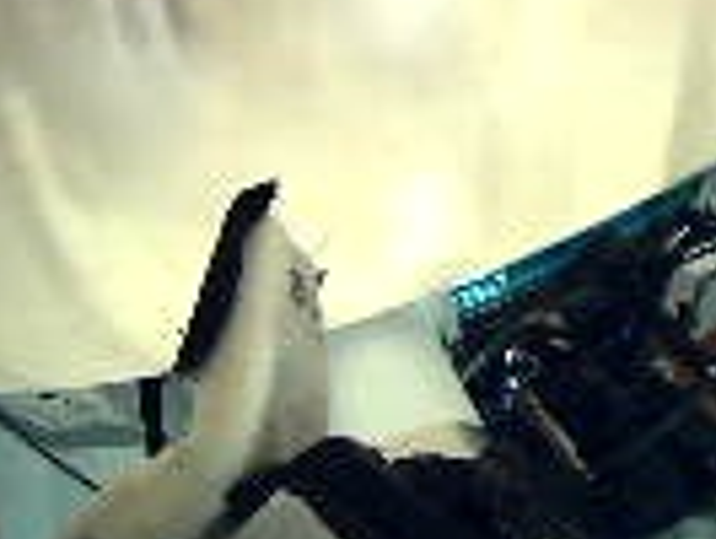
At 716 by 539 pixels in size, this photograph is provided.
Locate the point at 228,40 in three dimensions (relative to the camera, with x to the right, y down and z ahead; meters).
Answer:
(-0.054, -0.079, 0.141)

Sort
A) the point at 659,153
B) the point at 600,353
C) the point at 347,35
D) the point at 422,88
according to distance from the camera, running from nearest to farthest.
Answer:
the point at 347,35, the point at 422,88, the point at 659,153, the point at 600,353

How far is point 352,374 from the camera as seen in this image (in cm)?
26.8

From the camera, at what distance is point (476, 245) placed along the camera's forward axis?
0.812 feet

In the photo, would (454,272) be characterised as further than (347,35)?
Yes

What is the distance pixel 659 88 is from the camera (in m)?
0.194

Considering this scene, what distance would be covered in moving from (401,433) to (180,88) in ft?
0.647

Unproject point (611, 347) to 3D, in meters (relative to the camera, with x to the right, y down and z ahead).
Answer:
(0.385, 0.155, 0.604)

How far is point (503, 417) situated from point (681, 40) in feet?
2.104

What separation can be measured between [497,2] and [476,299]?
27.2cm

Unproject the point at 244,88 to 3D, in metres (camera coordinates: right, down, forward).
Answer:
(-0.048, -0.066, 0.156)

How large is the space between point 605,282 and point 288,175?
33.9 centimetres

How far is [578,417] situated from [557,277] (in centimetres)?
42.9

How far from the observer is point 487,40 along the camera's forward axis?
15.5cm

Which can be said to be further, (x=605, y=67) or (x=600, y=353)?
(x=600, y=353)

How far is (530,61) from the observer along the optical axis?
0.166m

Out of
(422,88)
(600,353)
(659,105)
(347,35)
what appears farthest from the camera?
(600,353)

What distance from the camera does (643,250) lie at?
41.9 centimetres

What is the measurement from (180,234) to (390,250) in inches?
4.22

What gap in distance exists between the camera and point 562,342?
23.98 inches

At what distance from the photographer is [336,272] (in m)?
0.237

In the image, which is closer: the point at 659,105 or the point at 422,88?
the point at 422,88

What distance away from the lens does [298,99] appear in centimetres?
16.3
